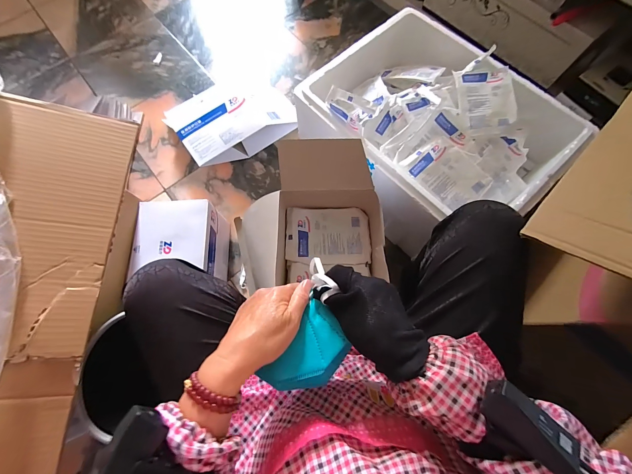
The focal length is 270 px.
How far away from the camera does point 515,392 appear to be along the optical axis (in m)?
0.224

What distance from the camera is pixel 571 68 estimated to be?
80.8 cm

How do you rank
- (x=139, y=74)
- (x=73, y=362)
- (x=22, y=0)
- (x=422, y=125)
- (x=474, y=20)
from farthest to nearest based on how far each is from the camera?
(x=22, y=0) → (x=139, y=74) → (x=474, y=20) → (x=422, y=125) → (x=73, y=362)

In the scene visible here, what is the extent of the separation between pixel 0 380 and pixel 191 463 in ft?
0.880

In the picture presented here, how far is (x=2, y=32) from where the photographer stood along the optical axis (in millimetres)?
1136

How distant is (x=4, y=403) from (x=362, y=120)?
0.770 meters

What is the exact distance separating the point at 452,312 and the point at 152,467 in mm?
390

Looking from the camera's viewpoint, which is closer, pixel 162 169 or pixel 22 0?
pixel 162 169

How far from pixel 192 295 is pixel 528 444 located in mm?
410

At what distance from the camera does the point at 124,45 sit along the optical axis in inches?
44.11

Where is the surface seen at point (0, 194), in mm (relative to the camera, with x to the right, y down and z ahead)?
(-409, -55, 350)

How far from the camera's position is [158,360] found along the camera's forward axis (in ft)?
1.213

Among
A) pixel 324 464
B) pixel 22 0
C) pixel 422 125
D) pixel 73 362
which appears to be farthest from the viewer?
pixel 22 0

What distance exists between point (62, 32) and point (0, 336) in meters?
1.499

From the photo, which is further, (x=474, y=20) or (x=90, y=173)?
(x=474, y=20)

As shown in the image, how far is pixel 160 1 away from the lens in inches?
46.83

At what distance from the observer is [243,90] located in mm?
1006

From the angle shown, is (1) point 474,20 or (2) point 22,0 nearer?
(1) point 474,20

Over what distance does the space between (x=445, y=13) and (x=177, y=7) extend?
1.121 meters

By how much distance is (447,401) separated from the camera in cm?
24.7

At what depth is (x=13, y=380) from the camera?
12.23 inches

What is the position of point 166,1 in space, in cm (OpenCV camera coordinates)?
(-65.9, -104.0, 119.2)

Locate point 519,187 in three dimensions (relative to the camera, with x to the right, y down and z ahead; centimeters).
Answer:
(46.2, -11.3, 61.2)
